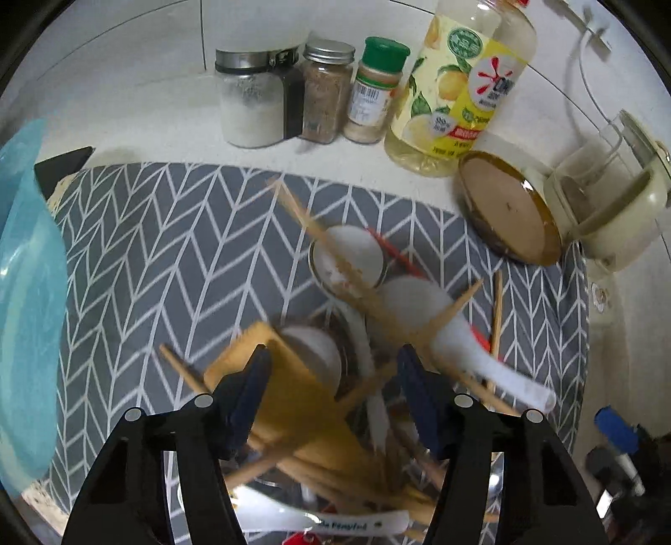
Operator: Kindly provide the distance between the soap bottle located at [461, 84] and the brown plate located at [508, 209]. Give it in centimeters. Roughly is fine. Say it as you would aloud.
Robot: Fifteen centimetres.
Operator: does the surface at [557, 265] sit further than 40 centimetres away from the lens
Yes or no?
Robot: No.
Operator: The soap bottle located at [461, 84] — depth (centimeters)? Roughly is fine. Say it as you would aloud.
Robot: Thirteen centimetres.
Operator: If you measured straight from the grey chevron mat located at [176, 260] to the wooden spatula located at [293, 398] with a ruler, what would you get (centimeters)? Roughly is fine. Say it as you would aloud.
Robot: Thirteen centimetres.
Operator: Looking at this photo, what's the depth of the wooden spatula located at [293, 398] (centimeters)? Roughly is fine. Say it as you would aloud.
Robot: Twelve centimetres.
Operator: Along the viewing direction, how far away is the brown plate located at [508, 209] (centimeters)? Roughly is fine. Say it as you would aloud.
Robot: Twenty-three centimetres.
